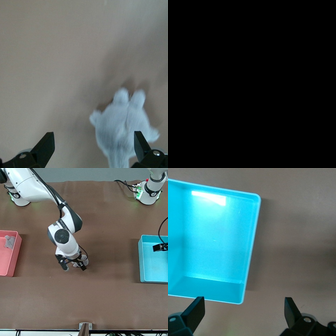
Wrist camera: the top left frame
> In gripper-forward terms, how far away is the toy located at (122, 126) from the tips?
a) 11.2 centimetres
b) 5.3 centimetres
b)
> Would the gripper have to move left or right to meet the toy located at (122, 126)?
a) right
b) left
a)
